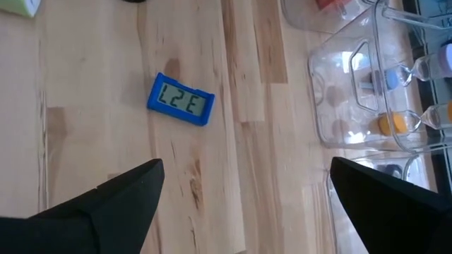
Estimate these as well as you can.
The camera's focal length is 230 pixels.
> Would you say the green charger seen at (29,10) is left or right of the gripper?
left
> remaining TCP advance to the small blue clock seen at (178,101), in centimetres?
13.0 cm
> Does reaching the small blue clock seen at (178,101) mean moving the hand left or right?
left
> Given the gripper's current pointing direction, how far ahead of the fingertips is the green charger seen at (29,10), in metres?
0.112 m
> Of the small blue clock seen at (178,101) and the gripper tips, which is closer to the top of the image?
the small blue clock seen at (178,101)
